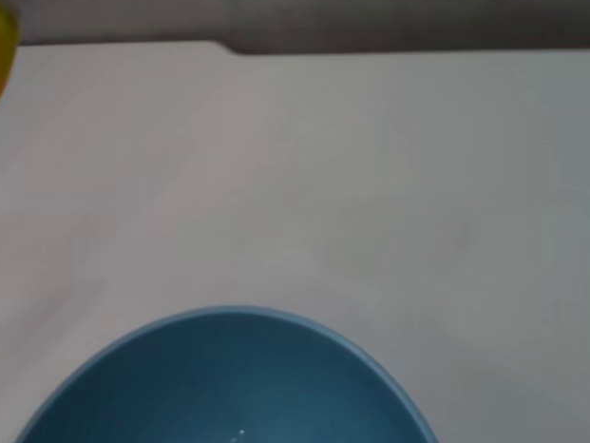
Relative to the camera, the surface at <503, 377> sits at a depth of 29cm.
Of the surface at <66, 237> and the surface at <95, 37>, the more remote from the camera is the surface at <95, 37>.
From the viewpoint of this photo, the surface at <466, 37> is 49cm away.
Between the surface at <504, 354> and the surface at <202, 247>, the distance is 22cm.
Measured from the camera, the farther of the surface at <117, 109> and the surface at <504, 354> is the surface at <117, 109>.
